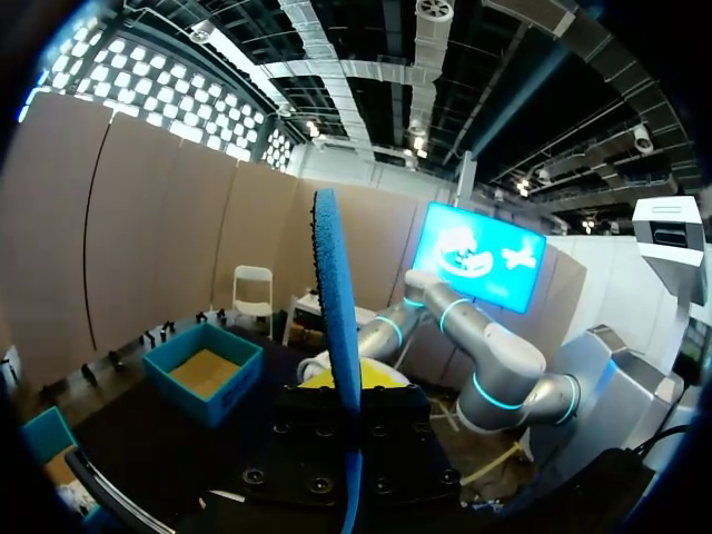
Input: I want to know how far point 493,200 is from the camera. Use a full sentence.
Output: The distance between the lens and point 493,200 is 6.17 meters.
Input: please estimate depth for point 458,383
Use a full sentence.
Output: Point 458,383 sits 2.19 meters from the camera.
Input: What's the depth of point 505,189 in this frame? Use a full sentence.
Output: The camera sees point 505,189 at a depth of 5.92 meters.
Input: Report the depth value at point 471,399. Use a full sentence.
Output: The camera's distance to point 471,399 comes out to 0.34 meters.
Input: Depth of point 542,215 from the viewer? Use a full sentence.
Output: The z-distance from the camera to point 542,215 is 5.50 meters.
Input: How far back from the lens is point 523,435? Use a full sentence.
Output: The camera sees point 523,435 at a depth of 1.42 meters.
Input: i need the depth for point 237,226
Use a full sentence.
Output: The picture puts point 237,226 at a depth of 2.32 meters.
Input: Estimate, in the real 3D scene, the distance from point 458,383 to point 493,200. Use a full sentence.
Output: Between point 458,383 and point 493,200, the distance is 6.16 meters.
